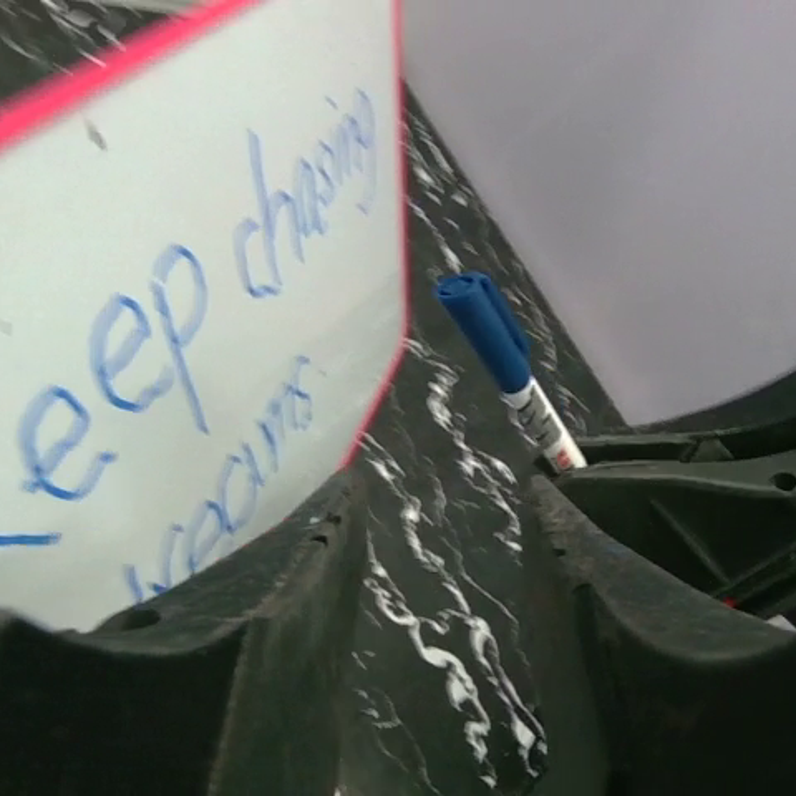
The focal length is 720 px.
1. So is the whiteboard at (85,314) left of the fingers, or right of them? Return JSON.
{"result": "left"}
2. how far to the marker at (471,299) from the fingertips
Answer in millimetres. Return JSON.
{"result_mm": 61}
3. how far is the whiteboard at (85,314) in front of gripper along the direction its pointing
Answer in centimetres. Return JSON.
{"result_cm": 7.4}
